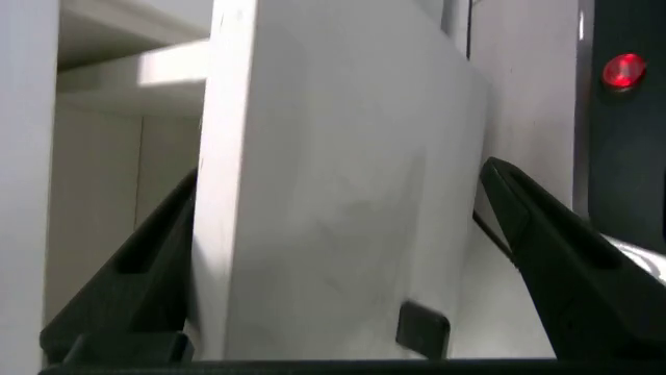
Operator: How much distance separates the camera from pixel (530, 146) (inches)? Format: JSON
Robot: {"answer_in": 12.0}
Operator: From the viewpoint of this shot, is pixel (167, 28) under 10 in away? Format: JSON
Robot: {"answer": true}
Operator: how far between pixel (617, 72) and pixel (536, 235)
Measure in inches. Format: JSON
Robot: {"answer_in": 10.8}
Operator: Pixel (566, 132) — depth (inches)? Format: JSON
Robot: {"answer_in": 11.4}
